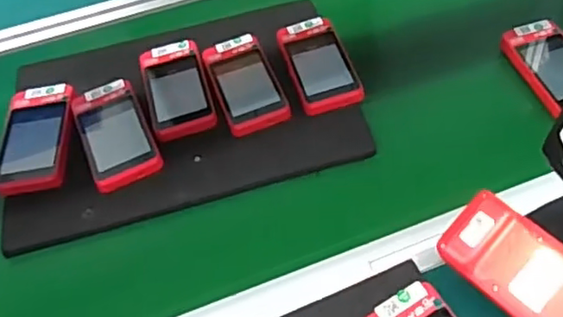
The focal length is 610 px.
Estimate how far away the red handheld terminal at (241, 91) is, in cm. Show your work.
Opposite edges: (229, 39), (263, 129)
Physical span: about 10.1 cm
Apparent span = sqrt((263 - 229)^2 + (129 - 39)^2) = 96 px
Distance = focal length * physical span / apparent span = 610 * 10.1 / 96 = 64.2 cm
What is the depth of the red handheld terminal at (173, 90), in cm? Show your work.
Opposite edges: (162, 45), (187, 136)
Physical span: about 9.9 cm
Apparent span = sqrt((187 - 162)^2 + (136 - 45)^2) = 94 px
Distance = focal length * physical span / apparent span = 610 * 9.9 / 94 = 64.2 cm
